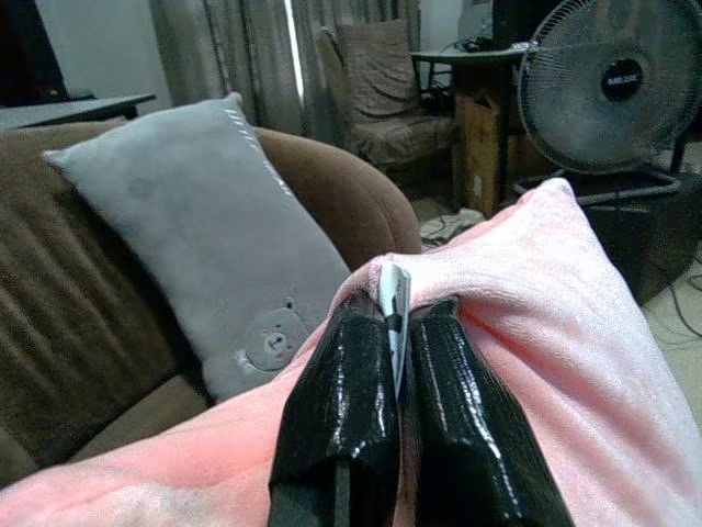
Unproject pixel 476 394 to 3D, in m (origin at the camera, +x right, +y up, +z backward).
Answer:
(0.018, -0.019, -0.065)

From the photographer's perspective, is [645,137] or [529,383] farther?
[645,137]

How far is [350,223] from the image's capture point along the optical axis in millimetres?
717

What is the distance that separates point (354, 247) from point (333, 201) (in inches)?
3.19

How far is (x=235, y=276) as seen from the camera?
0.550m

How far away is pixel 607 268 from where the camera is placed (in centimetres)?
18.9

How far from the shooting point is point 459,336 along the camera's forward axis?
0.249 feet

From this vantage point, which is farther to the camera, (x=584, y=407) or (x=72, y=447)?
(x=72, y=447)

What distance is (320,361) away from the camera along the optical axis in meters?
0.071

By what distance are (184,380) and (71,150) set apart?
1.121 feet

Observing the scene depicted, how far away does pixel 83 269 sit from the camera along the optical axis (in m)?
0.581

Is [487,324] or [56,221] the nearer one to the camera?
[487,324]

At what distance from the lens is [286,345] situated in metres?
0.553

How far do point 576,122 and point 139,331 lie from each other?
1.148 m

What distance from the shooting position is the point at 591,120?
117.5 cm

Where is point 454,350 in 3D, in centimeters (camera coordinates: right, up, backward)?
(1.6, -1.4, -7.2)

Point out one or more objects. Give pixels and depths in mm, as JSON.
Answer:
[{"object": "white tag", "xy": [395, 302], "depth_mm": 87}]

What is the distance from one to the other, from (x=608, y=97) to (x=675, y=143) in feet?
0.908
